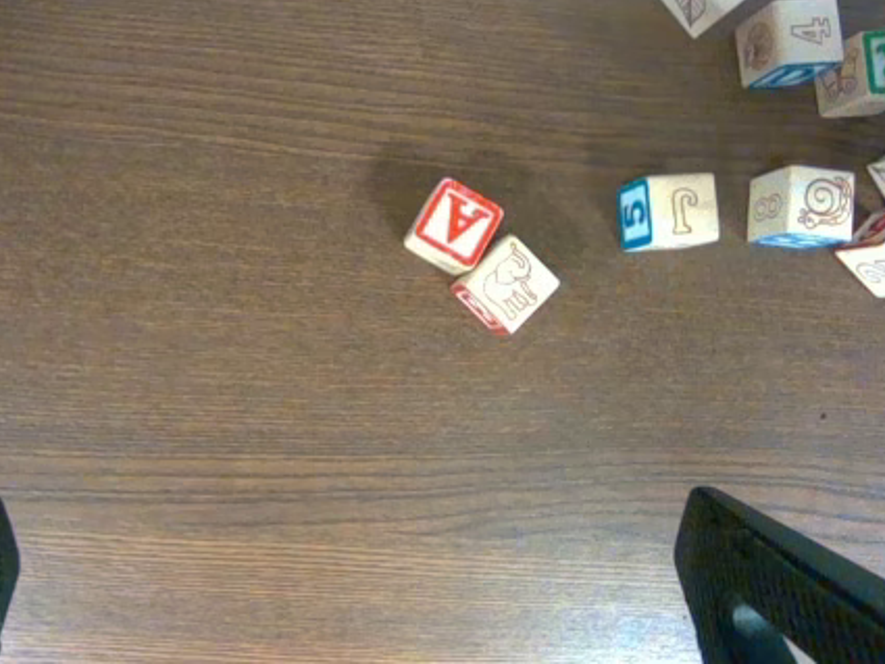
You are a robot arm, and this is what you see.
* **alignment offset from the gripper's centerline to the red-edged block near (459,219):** right: 46 mm, then down: 27 mm
